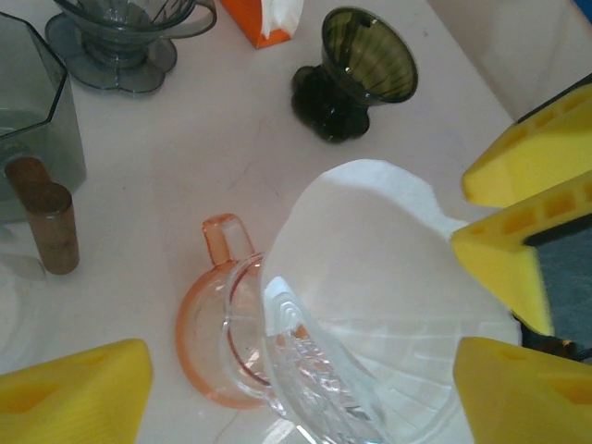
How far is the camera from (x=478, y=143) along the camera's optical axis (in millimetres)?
501

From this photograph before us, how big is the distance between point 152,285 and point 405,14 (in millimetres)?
523

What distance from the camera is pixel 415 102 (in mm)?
471

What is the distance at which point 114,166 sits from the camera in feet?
0.906

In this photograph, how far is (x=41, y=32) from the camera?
0.287 meters

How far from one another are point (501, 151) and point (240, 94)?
259 millimetres

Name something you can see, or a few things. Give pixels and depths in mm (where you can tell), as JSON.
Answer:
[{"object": "white paper coffee filter", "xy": [370, 250], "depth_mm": 160}, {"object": "olive dripper", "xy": [356, 69]}, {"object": "clear glass dripper", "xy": [314, 370]}]

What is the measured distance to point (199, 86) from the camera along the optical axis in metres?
0.335

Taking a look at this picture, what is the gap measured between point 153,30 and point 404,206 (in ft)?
0.678

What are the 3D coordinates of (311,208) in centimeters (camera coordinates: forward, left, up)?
(13.1, -0.5, 0.5)

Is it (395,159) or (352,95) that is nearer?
(352,95)

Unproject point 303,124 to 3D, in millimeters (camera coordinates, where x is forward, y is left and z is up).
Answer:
(373, -8, 100)

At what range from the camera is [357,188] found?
14.1cm

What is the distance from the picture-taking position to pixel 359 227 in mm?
153

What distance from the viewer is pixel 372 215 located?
0.151 m

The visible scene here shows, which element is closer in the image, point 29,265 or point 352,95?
point 29,265

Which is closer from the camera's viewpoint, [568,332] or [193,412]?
[568,332]

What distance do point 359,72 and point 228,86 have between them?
13.7 cm
